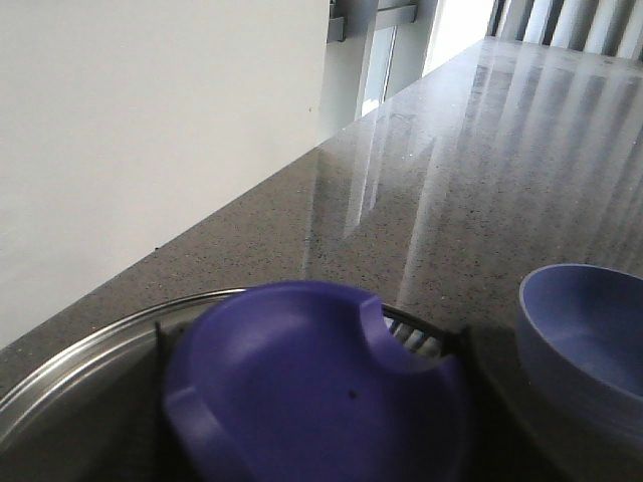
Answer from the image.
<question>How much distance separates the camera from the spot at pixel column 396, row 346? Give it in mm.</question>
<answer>Around 114 mm</answer>
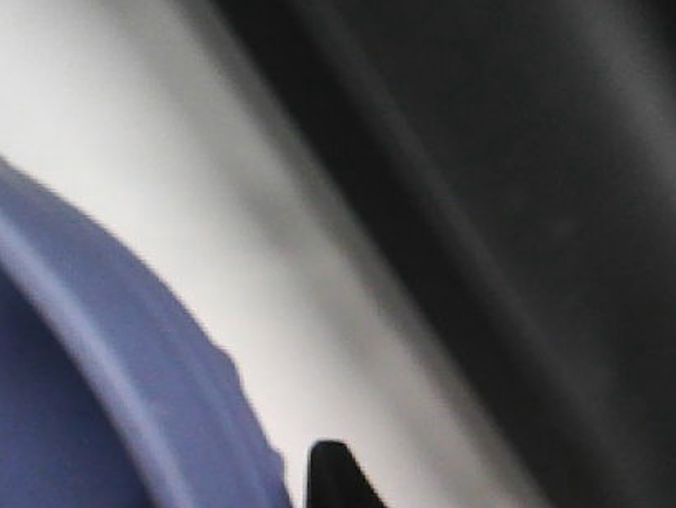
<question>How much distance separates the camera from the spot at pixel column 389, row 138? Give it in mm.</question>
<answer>Around 235 mm</answer>
